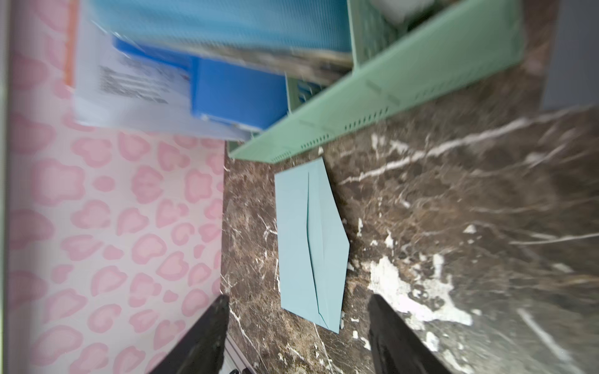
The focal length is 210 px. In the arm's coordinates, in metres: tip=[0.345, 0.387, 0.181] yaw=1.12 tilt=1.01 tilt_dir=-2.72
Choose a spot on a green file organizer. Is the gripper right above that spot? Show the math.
Green file organizer: pixel (469, 42)
Spot straight below the gripper: (431, 260)
Error right in the picture ≈ 0.051 m
Error up in the picture ≈ 0.141 m
Picture right, in the arm's axes = (cos(yaw), sin(yaw)) = (cos(1.12), sin(1.12)) = (0.436, 0.900)
Picture up, in the arm's axes = (-sin(yaw), cos(yaw)) = (-0.900, 0.436)
Move = error right × picture right + error up × picture up = 0.051 × (0.436, 0.900) + 0.141 × (-0.900, 0.436) = (-0.105, 0.107) m
Goal = tip + move = (0.345, 0.387) + (-0.105, 0.107) = (0.240, 0.494) m
Distance to move = √((-0.105)² + 0.107²) = 0.150 m
Lined up (within 0.02 m)? 0.150 ≥ 0.02, so no
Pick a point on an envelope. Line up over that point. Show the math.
Envelope: pixel (313, 238)
Spot straight below the gripper: (431, 260)
Error right in the picture ≈ -0.154 m
Error up in the picture ≈ 0.006 m
Picture right, in the arm's axes = (cos(yaw), sin(yaw)) = (cos(1.12), sin(1.12)) = (0.436, 0.900)
Picture up, in the arm's axes = (-sin(yaw), cos(yaw)) = (-0.900, 0.436)
Move = error right × picture right + error up × picture up = -0.154 × (0.436, 0.900) + 0.006 × (-0.900, 0.436) = (-0.073, -0.136) m
Goal = tip + move = (0.345, 0.387) + (-0.073, -0.136) = (0.272, 0.251) m
Distance to move = √((-0.073)² + (-0.136)²) = 0.154 m
Already lined up (within 0.02 m)? 0.154 ≥ 0.02, so no
